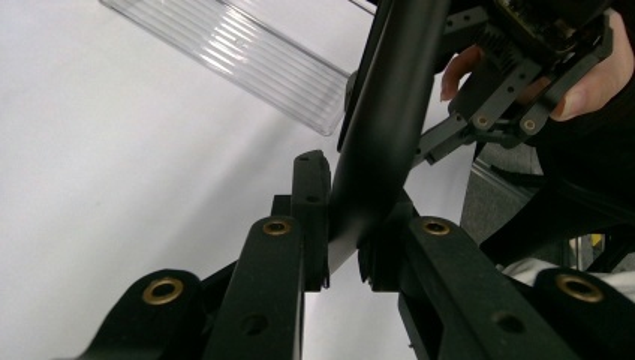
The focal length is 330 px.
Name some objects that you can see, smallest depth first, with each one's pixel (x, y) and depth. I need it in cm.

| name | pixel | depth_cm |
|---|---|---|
| clear plastic tray | [223, 38] | 32.3 |
| black chair | [571, 203] | 38.9 |

